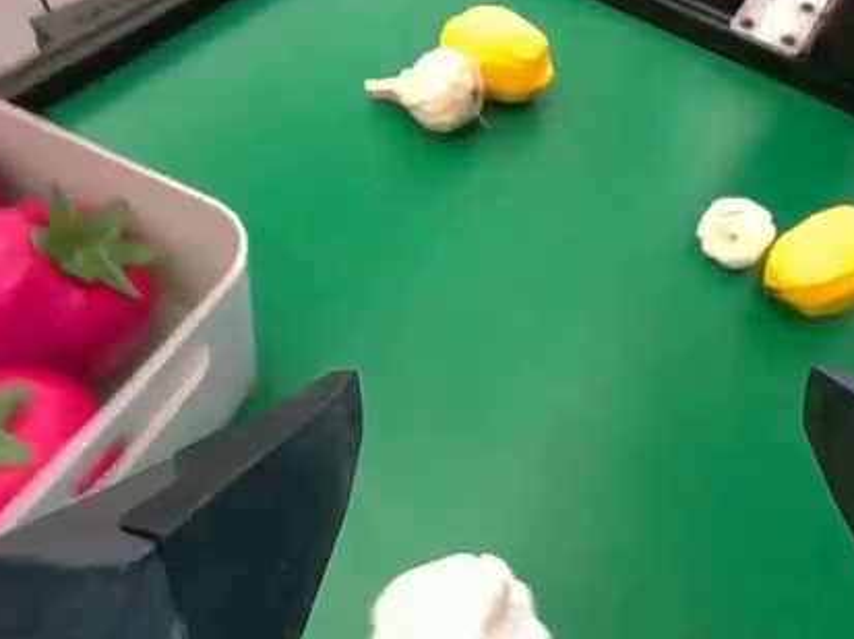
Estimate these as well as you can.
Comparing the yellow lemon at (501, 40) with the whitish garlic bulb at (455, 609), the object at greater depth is the yellow lemon.
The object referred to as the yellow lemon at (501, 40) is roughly 6.1 cm long.
